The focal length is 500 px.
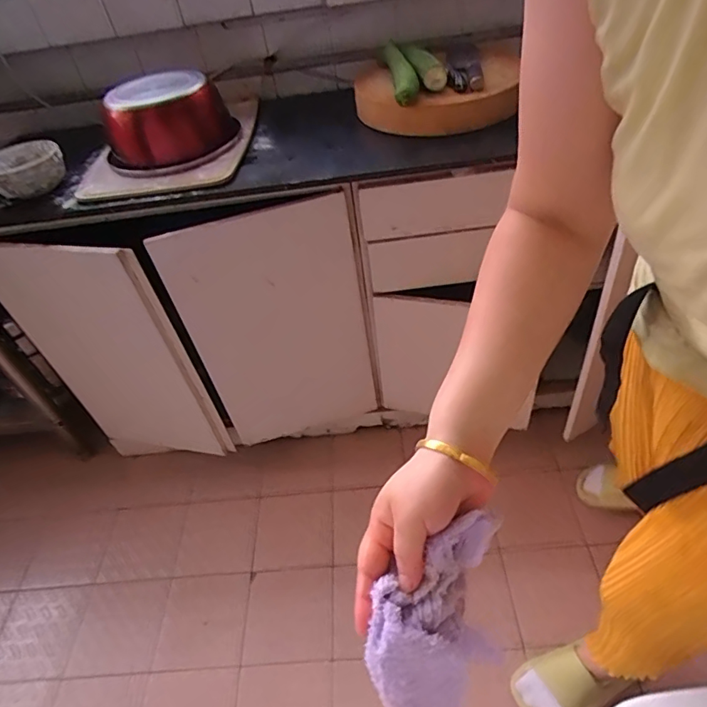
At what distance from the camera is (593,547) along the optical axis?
45.28 inches

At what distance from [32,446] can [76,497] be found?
8.96 inches

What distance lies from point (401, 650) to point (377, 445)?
3.507 feet

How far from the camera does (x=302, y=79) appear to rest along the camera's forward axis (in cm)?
119.4

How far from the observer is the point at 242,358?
1129mm

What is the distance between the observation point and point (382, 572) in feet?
1.18

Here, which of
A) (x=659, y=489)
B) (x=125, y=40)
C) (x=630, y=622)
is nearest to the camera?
(x=659, y=489)

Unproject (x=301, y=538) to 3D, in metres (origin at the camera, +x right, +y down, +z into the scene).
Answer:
(-0.131, 0.464, 1.245)

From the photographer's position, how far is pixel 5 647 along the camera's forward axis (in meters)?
1.12

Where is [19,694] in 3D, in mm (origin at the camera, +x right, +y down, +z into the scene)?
(-702, 715, 1041)

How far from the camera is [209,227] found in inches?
36.00

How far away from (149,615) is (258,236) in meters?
0.89

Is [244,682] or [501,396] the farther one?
[244,682]

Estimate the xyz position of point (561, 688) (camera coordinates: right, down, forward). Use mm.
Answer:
(383, 616, 911)

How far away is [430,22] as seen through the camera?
3.599ft

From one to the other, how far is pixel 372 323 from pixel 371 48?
0.63 meters

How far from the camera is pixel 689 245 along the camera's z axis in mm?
246

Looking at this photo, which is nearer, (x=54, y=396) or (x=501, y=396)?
(x=501, y=396)

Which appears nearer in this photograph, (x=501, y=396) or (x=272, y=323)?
(x=501, y=396)

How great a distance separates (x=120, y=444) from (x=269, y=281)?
2.472 ft

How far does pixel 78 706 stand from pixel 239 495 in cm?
52.7

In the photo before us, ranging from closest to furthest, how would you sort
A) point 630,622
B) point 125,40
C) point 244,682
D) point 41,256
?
point 630,622, point 41,256, point 244,682, point 125,40

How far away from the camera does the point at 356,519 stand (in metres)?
1.27
